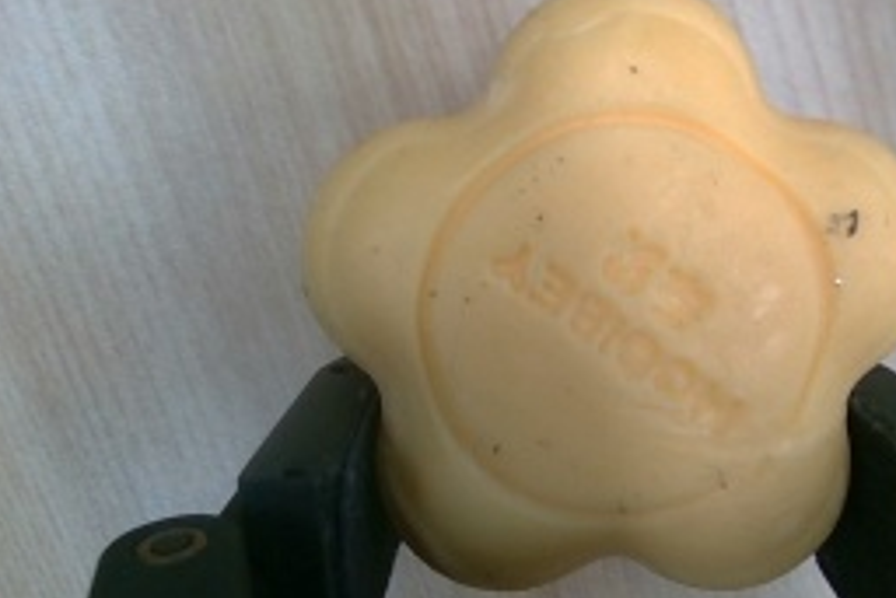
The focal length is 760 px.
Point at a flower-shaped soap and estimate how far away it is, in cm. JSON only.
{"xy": [621, 257], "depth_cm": 6.7}
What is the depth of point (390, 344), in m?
0.072
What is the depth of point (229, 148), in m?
0.107
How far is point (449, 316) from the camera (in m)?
0.070
